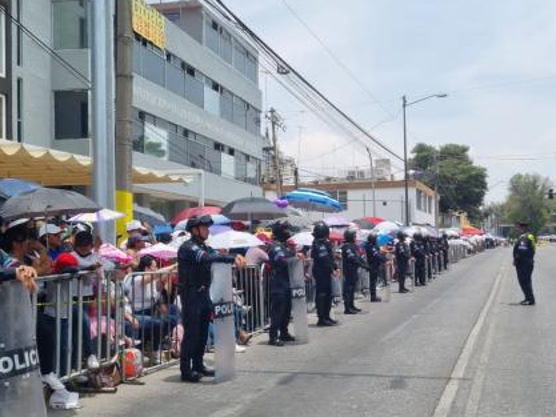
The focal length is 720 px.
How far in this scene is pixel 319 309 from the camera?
1313 cm

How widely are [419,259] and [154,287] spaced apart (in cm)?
1555

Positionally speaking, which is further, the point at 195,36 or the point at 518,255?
the point at 195,36

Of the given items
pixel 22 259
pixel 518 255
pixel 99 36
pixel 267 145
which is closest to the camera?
pixel 22 259

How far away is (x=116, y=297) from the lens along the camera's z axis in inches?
319

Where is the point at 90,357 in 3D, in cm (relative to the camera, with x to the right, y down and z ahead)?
(-192, 153, 742)

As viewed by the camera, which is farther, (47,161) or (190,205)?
(190,205)

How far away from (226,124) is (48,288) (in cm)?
3143

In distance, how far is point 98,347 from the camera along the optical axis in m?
7.55

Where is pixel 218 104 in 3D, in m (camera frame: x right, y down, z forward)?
(-3.07, -5.34, 37.35)

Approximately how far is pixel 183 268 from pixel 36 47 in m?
19.6

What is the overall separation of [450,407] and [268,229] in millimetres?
12136

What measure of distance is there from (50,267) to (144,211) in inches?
480

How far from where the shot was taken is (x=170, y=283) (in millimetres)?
9359

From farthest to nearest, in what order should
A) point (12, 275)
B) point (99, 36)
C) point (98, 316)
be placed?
point (99, 36)
point (98, 316)
point (12, 275)

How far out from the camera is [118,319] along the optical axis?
8.10 meters

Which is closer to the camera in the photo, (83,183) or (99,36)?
(99,36)

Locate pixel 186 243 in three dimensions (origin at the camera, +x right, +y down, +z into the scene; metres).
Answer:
(-1.06, 0.40, 8.32)

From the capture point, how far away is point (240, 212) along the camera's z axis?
1683cm

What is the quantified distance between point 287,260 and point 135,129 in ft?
61.5

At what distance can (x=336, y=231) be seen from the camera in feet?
74.9

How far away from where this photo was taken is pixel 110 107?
1120 cm

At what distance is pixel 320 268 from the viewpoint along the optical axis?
13020mm
